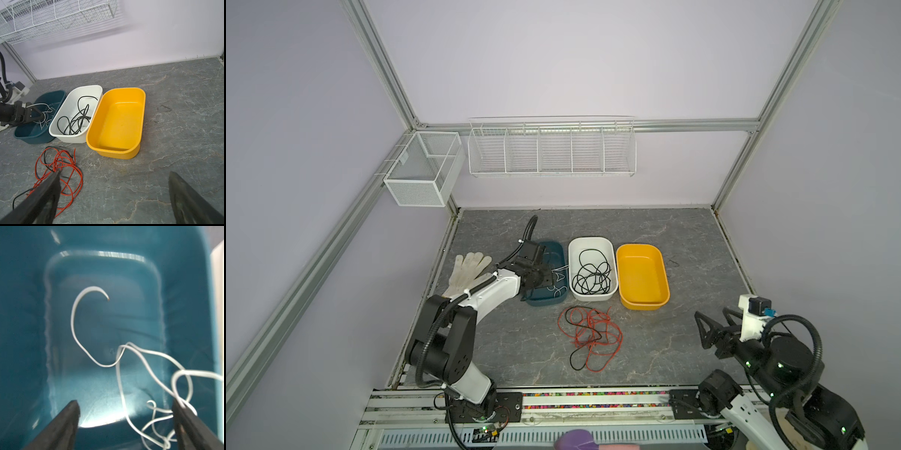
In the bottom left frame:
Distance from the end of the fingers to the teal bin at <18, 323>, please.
9.9 centimeters
